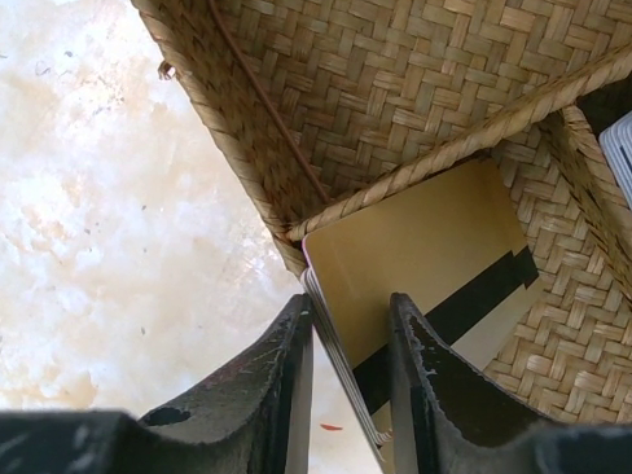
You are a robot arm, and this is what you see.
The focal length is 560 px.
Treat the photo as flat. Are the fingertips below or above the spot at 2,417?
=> above
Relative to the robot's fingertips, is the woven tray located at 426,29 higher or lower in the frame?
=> higher
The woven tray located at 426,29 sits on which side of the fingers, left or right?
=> right
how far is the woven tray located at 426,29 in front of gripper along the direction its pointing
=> 100 mm
